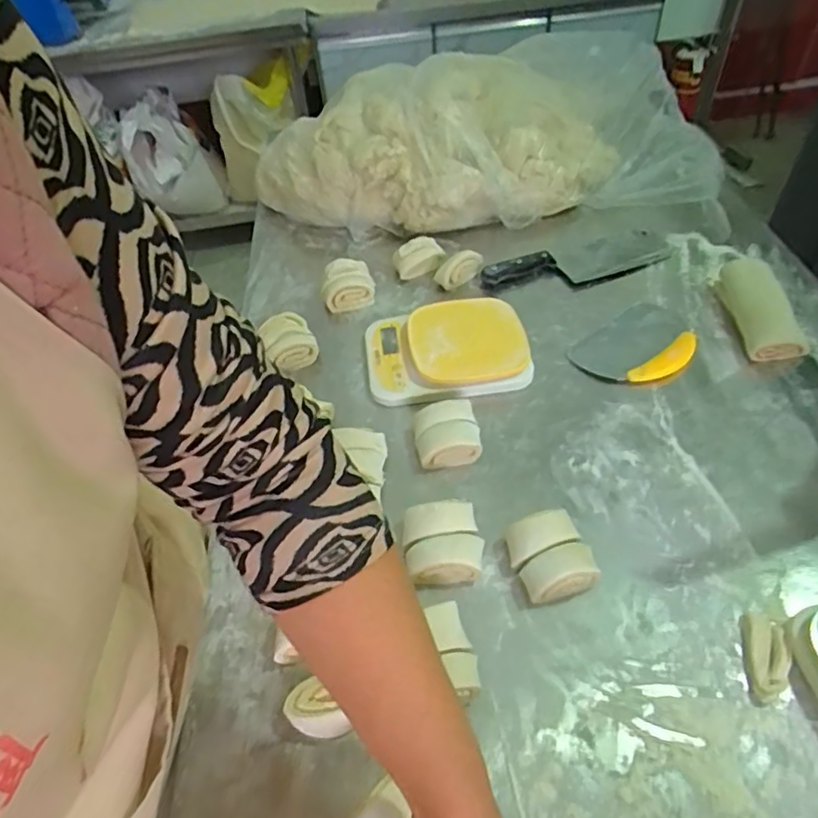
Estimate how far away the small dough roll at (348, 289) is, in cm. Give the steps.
Edges: (346, 258), (346, 313)
Real size across the line of sight: about 7.8 cm
Size in the image = 313 - 258 = 55 px
Focal length: about 590 px
Distance from the camera = focal length * real size / size in the image = 590 * 7.8 / 55 = 83.7 cm
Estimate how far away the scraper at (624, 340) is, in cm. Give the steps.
Edges: (568, 351), (695, 351)
Real size across the line of sight: about 15.9 cm
Size in the image = 695 - 568 = 127 px
Distance from the camera = focal length * real size / size in the image = 590 * 15.9 / 127 = 73.9 cm
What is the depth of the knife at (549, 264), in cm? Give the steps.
Edges: (483, 268), (654, 263)
Real size across the line of sight: about 24.5 cm
Size in the image = sqrt((654 - 483)^2 + (268 - 263)^2) = 171 px
Distance from the camera = focal length * real size / size in the image = 590 * 24.5 / 171 = 84.5 cm
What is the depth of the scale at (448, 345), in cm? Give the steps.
Edges: (366, 362), (529, 342)
Real size across the line of sight: about 20.5 cm
Size in the image = sqrt((529 - 366)^2 + (362 - 342)^2) = 164 px
Distance from the camera = focal length * real size / size in the image = 590 * 20.5 / 164 = 73.8 cm
